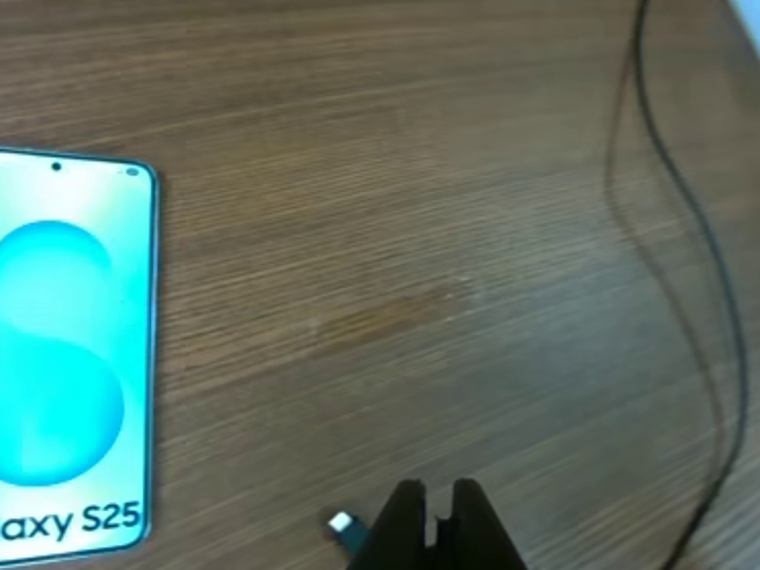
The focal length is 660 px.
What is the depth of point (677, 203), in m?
0.41
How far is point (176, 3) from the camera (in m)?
0.28
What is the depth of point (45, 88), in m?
0.25
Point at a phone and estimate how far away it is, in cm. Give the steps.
Position in the image: (31, 483)
Edges: (31, 561), (41, 152)
Size in the image = sqrt((41 - 31)^2 + (561 - 152)^2) = 409 px
Actual size ≈ 14.6 cm
Distance from the camera = focal length * actual size / size in the image = 660 * 14.6 / 409 = 23.6 cm
